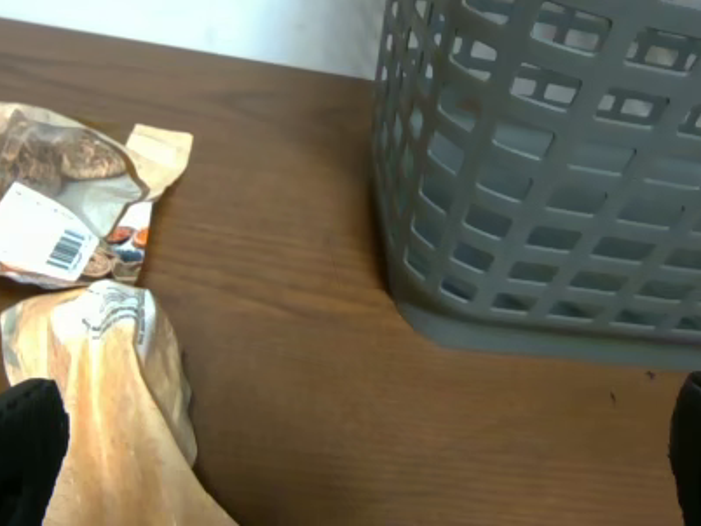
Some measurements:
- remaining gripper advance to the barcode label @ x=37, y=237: 17.0 centimeters.
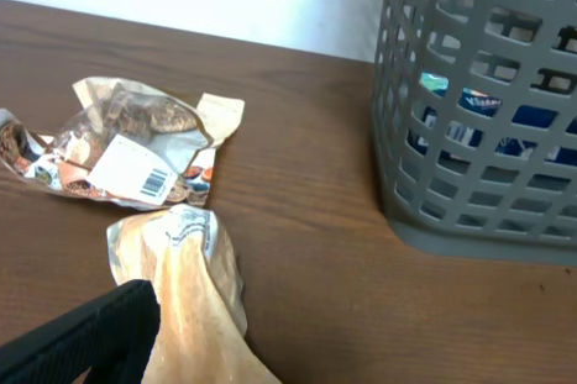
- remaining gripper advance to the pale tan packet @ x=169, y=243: 10.6 centimeters.
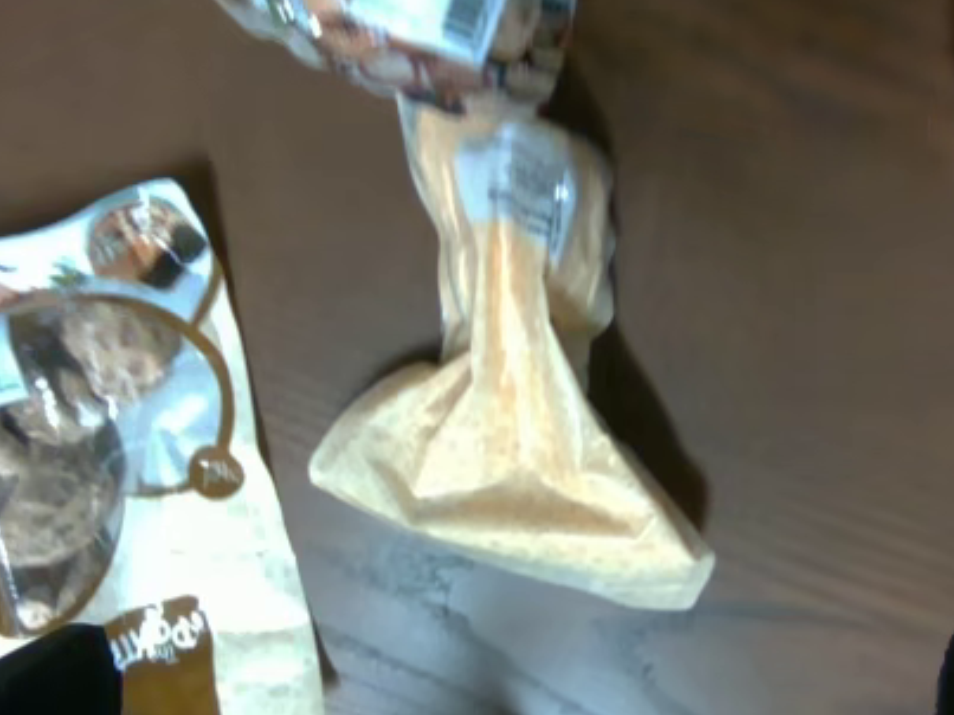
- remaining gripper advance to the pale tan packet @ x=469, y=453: 16.6 centimeters.
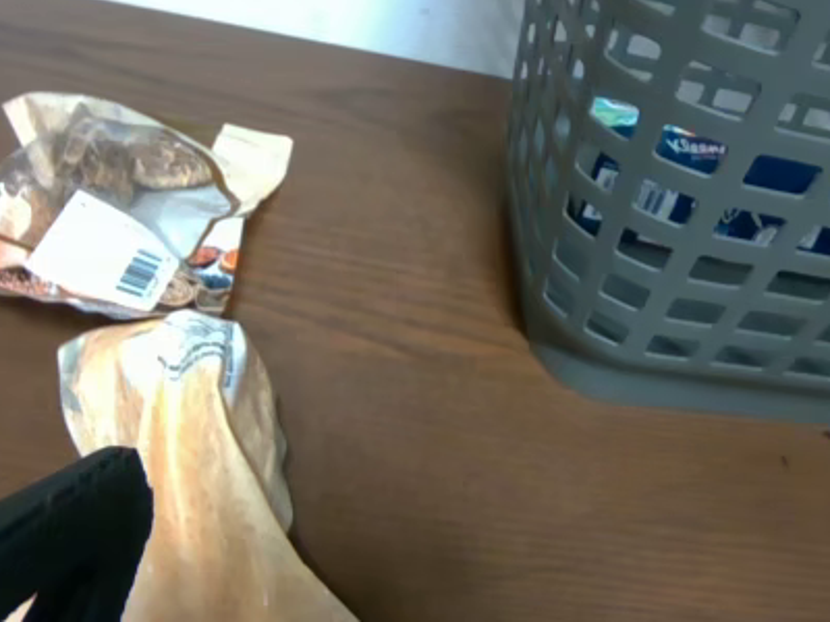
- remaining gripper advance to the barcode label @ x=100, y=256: 17.2 centimeters.
